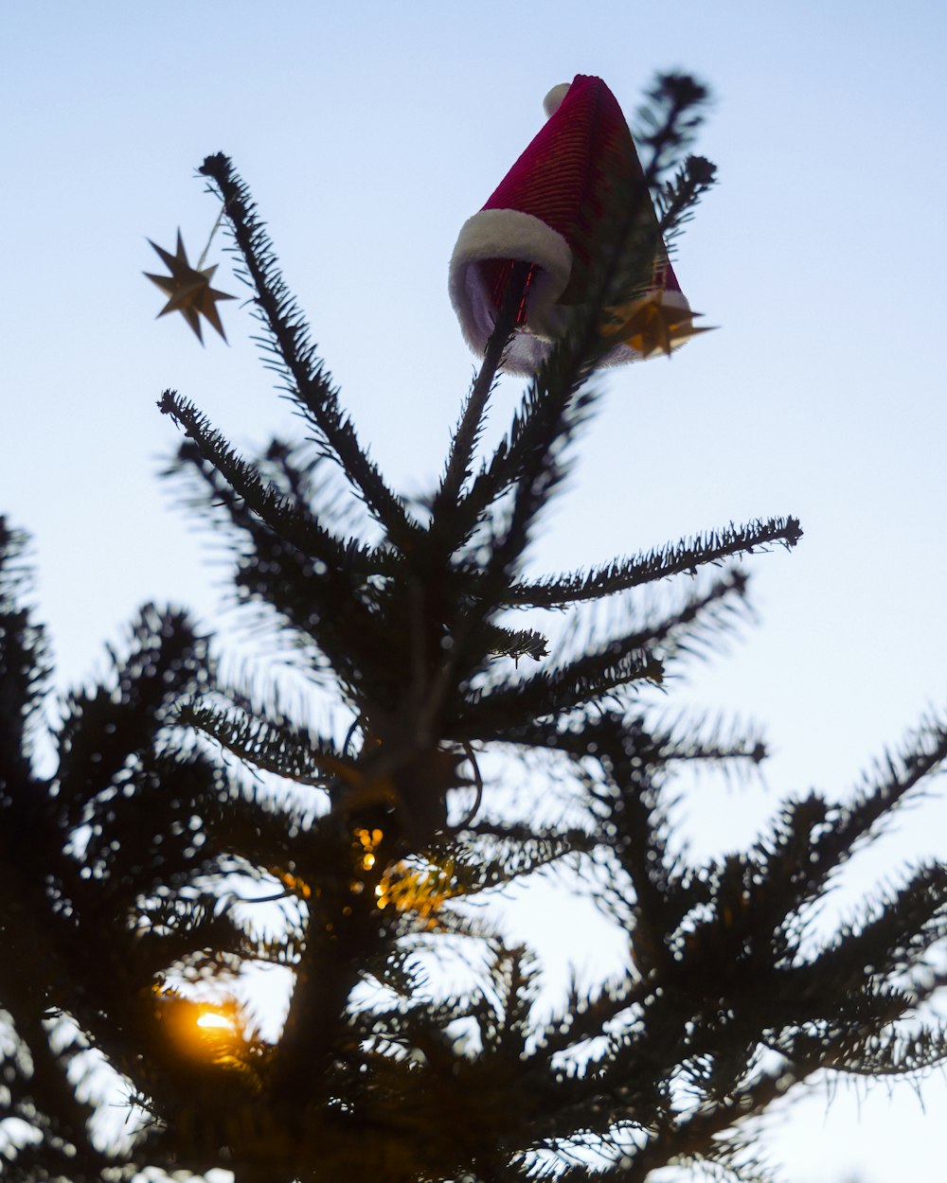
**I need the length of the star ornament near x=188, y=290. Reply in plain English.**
The longest side of the star ornament near x=188, y=290 is approximately 0.12 metres.

